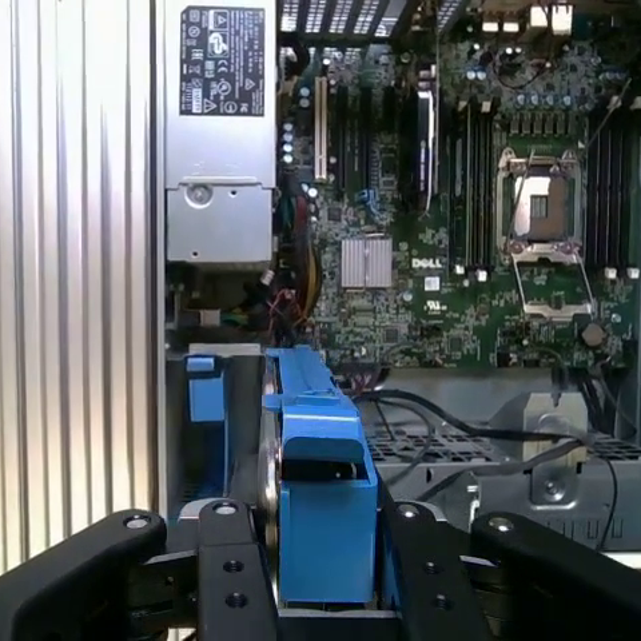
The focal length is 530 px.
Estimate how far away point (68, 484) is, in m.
0.491
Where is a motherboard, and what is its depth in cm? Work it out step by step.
Location: (462, 163)
Opposite edges: (460, 31), (460, 366)
Size in pixels = 366 - 31 = 335 px
True size ≈ 29.4 cm
Distance = focal length · true size / size in pixels = 530 · 29.4 / 335 = 46.5 cm
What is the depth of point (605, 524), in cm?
39.7
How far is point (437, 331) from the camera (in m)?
0.471
